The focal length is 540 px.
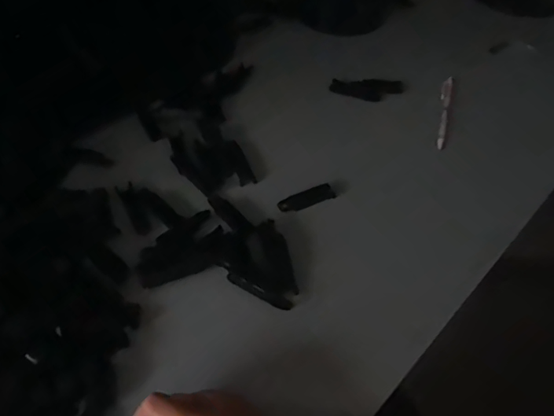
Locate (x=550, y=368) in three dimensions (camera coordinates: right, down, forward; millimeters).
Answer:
(456, 266, 962)

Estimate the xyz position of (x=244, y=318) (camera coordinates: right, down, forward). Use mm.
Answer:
(-29, 96, 479)

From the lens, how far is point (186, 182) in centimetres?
57.3

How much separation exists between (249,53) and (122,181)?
260mm

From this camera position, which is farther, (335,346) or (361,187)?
(361,187)

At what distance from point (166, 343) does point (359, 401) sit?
0.164 meters

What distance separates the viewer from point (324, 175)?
0.611 meters

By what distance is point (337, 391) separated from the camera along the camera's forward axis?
17.93 inches

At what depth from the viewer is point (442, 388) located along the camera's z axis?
2.374ft

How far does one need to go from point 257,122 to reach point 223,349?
28.6cm

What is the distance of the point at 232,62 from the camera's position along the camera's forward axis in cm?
69.6

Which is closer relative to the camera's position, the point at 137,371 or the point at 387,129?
the point at 137,371

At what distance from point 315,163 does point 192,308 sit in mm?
232

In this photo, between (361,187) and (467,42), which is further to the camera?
(467,42)

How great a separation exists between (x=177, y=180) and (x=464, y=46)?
0.575 metres

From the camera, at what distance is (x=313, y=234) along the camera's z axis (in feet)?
1.827

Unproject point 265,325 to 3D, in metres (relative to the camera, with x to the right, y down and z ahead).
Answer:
(-0.010, 0.101, 0.479)

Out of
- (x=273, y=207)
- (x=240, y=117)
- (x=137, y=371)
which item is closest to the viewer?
(x=137, y=371)

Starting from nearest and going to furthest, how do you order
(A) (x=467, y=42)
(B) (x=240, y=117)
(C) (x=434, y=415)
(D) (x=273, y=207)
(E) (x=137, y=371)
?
1. (E) (x=137, y=371)
2. (D) (x=273, y=207)
3. (B) (x=240, y=117)
4. (C) (x=434, y=415)
5. (A) (x=467, y=42)

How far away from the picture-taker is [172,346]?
0.460m

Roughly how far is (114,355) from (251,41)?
0.448 m

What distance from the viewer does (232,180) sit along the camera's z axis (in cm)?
58.8

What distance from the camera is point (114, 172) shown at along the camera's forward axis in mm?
566
